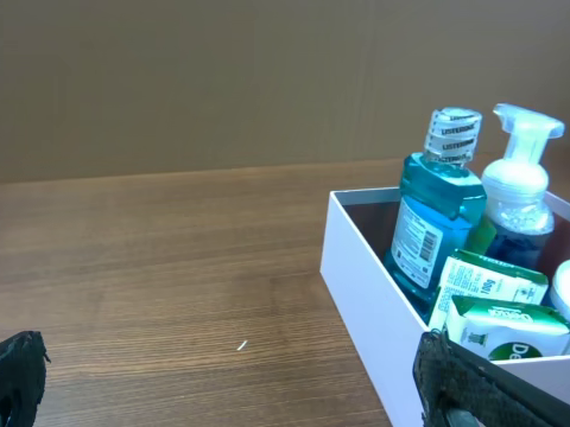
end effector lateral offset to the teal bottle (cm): right: 15.0
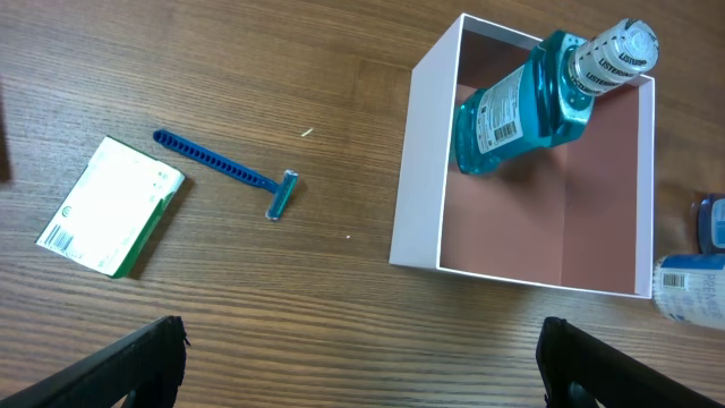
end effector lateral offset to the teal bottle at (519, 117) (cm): right: 11.3
